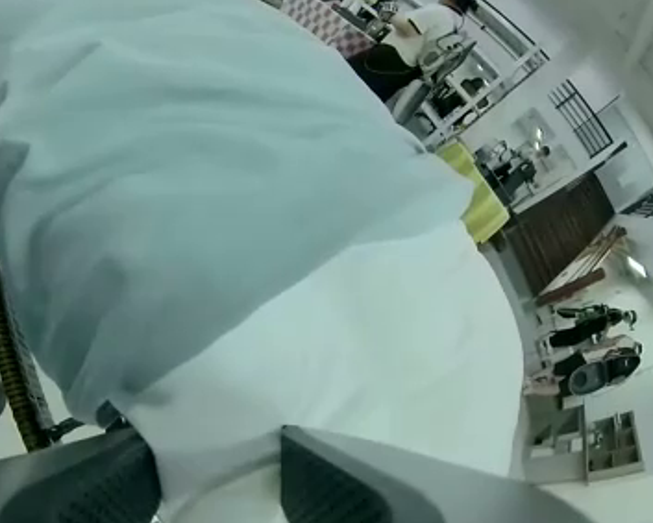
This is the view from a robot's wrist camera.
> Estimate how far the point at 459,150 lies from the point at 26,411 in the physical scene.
86.5 inches
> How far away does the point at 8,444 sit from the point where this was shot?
11.3 inches
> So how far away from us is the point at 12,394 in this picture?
3.3 inches
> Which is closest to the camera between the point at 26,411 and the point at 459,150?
the point at 26,411
